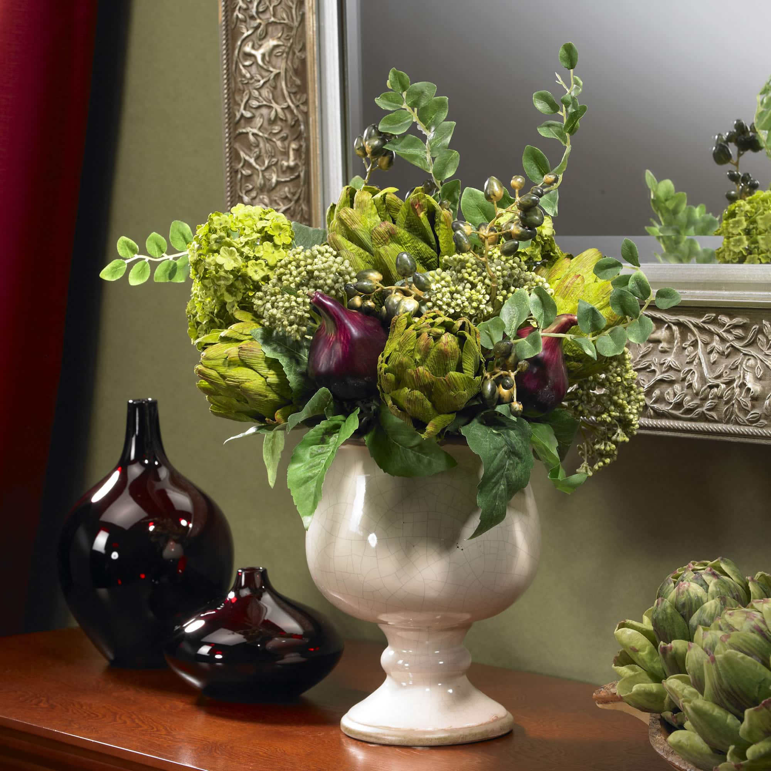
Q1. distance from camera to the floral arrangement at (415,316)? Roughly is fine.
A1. 1.2 m

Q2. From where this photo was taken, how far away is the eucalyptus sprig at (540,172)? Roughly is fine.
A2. 1.2 m

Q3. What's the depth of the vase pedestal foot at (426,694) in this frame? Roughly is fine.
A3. 1.3 m

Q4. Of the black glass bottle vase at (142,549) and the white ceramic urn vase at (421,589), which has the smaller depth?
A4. the white ceramic urn vase

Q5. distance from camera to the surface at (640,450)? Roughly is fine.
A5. 1.5 m

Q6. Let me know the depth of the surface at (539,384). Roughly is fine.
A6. 1.2 m

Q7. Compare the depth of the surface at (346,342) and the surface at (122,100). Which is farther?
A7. the surface at (122,100)

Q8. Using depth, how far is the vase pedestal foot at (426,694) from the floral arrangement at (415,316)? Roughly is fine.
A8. 0.3 m

